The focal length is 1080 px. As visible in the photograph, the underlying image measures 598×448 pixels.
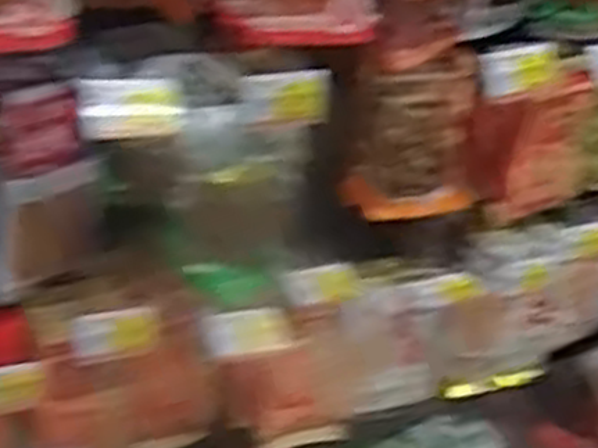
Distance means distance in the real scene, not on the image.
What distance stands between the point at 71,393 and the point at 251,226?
0.328 meters

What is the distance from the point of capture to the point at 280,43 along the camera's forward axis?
4.340ft

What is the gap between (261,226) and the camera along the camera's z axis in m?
1.363

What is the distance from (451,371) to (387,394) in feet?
0.801

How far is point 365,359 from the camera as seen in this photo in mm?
1592

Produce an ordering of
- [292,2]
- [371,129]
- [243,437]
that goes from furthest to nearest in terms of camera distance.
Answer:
1. [243,437]
2. [371,129]
3. [292,2]

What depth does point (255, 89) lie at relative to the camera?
46.27 inches

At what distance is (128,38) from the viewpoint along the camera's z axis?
1447 mm

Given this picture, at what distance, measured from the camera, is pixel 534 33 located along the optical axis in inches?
61.56

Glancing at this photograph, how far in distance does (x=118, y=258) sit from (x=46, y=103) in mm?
315

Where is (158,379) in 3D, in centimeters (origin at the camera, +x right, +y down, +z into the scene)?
(-19.4, 21.5, 148.9)

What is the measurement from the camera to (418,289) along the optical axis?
1.563 metres

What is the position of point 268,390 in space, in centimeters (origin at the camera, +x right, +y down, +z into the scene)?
(-4.5, 23.8, 156.4)

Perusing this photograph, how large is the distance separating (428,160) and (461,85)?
11.9 cm

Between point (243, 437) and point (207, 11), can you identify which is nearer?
point (207, 11)

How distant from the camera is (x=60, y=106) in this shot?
1.216 meters

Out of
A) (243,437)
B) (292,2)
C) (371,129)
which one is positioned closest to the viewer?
(292,2)

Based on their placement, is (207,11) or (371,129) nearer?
(207,11)

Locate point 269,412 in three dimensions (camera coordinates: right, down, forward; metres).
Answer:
(-0.043, 0.269, 1.565)

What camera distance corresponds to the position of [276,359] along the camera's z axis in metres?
1.575

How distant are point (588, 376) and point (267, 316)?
0.985 meters

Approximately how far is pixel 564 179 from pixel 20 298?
79.0cm
